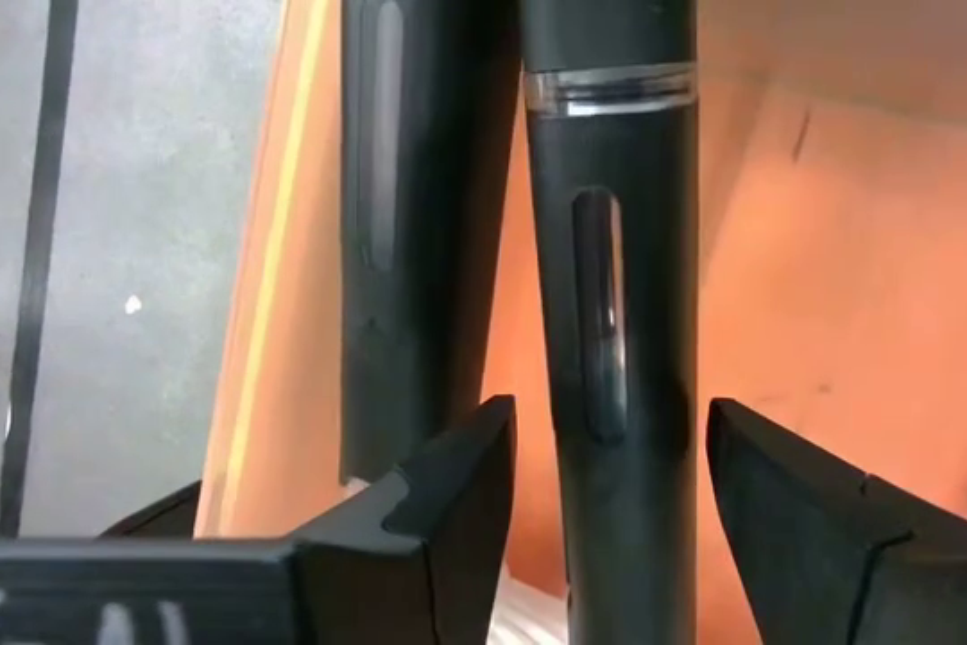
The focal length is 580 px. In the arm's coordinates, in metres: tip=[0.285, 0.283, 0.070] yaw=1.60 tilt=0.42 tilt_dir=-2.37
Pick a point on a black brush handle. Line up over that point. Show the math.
Black brush handle: pixel (606, 269)
Where the gripper would land: (623, 429)
Offset right in the image ≈ 0.002 m
Offset up in the image ≈ 0.029 m
Image right, in the arm's axes = (cos(yaw), sin(yaw)) = (cos(1.60), sin(1.60)) = (-0.029, 1.000)
Image up, in the arm's axes = (-sin(yaw), cos(yaw)) = (-1.000, -0.029)
Move = offset right × image right + offset up × image up = 0.002 × (-0.029, 1.000) + 0.029 × (-1.000, -0.029) = (-0.029, 0.001) m
Goal = tip + move = (0.285, 0.283) + (-0.029, 0.001) = (0.256, 0.284) m
Distance to move = √((-0.029)² + 0.001²) = 0.029 m
Lined up already (within 0.02 m)? 0.029 ≥ 0.02, so no
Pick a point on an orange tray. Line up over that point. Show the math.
Orange tray: pixel (889, 235)
Where the gripper would land: (623, 429)
Offset right in the image ≈ 0.057 m
Offset up in the image ≈ 0.040 m
Image right, in the arm's axes = (cos(yaw), sin(yaw)) = (cos(1.60), sin(1.60)) = (-0.029, 1.000)
Image up, in the arm's axes = (-sin(yaw), cos(yaw)) = (-1.000, -0.029)
Move = offset right × image right + offset up × image up = 0.057 × (-0.029, 1.000) + 0.040 × (-1.000, -0.029) = (-0.042, 0.056) m
Goal = tip + move = (0.285, 0.283) + (-0.042, 0.056) = (0.243, 0.339) m
Distance to move = √((-0.042)² + 0.056²) = 0.070 m
Lined up already (within 0.02 m)? 0.070 ≥ 0.02, so no
